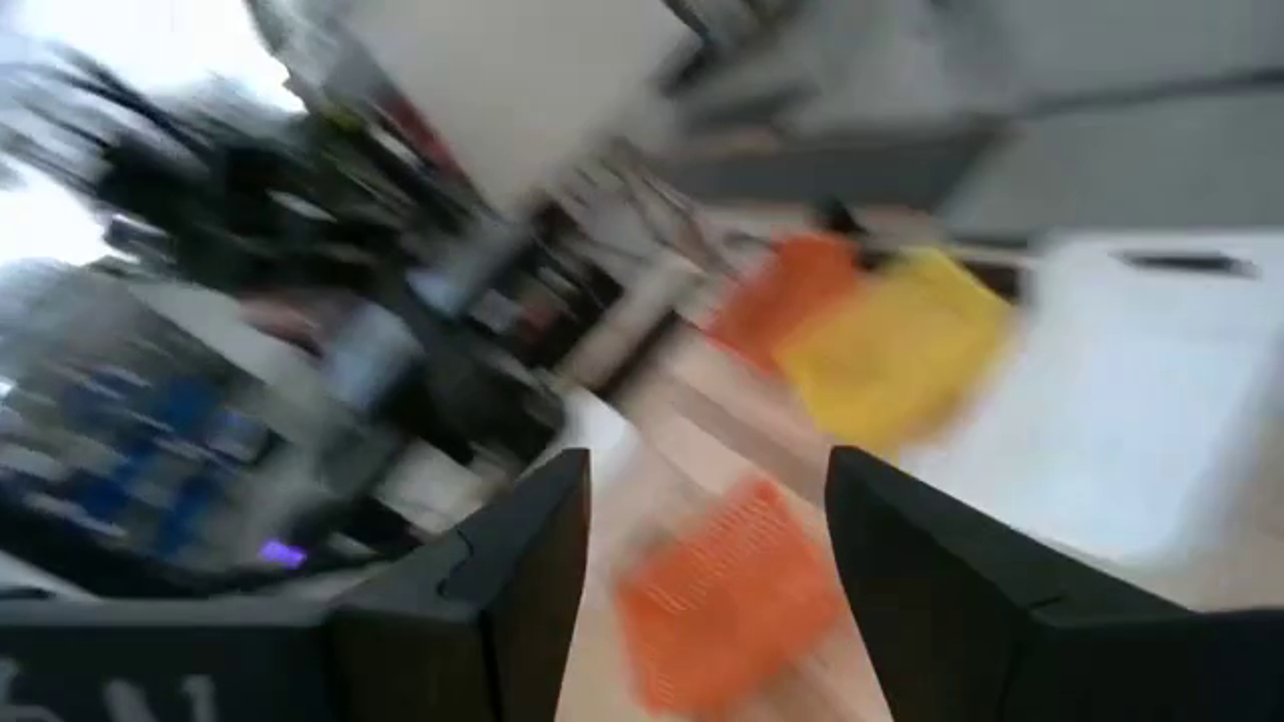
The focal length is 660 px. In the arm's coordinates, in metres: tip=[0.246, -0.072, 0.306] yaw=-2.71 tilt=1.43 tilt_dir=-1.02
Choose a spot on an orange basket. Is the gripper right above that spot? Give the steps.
Orange basket: pixel (729, 602)
Spot straight below the gripper: below the picture
Error right in the picture ≈ -0.181 m
Error up in the picture ≈ 0.252 m
Picture right, in the arm's axes = (cos(yaw), sin(yaw)) = (cos(-2.71), sin(-2.71)) = (-0.908, -0.418)
Picture up, in the arm's axes = (-sin(yaw), cos(yaw)) = (0.418, -0.908)
Move = error right × picture right + error up × picture up = -0.181 × (-0.908, -0.418) + 0.252 × (0.418, -0.908) = (0.270, -0.153) m
New position = tip + move = (0.246, -0.072) + (0.270, -0.153) = (0.516, -0.225) m
Distance to move = √(0.270² + (-0.153)²) = 0.310 m
Lined up (within 0.02 m)? 0.310 ≥ 0.02, so no
